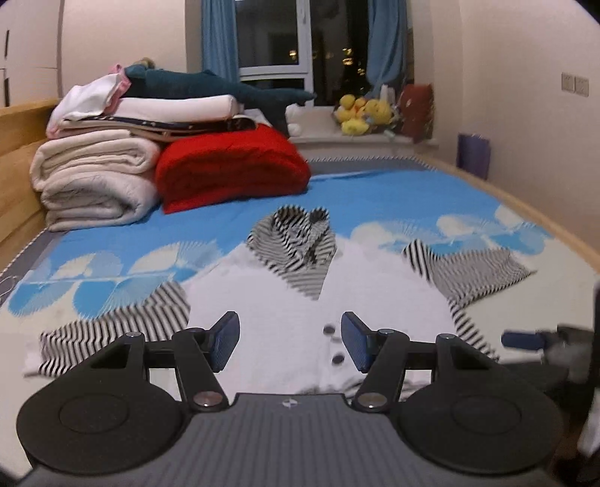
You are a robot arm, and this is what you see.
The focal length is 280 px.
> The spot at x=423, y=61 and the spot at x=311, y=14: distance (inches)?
About 43.0 in
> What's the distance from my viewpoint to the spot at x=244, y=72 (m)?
About 1.893 m
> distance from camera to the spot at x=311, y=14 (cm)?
About 171.0 cm
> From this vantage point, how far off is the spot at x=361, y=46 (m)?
About 1.853 m
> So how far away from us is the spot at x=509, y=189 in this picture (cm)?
About 120.4 cm
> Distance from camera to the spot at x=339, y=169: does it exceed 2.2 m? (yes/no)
No
